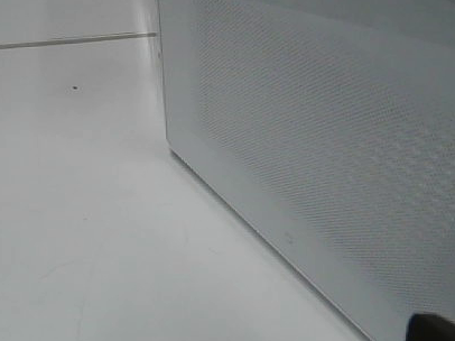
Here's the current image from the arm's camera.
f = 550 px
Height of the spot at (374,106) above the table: 18 centimetres.
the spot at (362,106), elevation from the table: 18 centimetres.
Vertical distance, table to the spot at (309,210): 8 centimetres.
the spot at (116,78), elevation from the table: 0 centimetres.
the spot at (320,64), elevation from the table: 19 centimetres.
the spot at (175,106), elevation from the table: 7 centimetres.
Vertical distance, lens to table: 36 centimetres.
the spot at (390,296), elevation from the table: 7 centimetres.
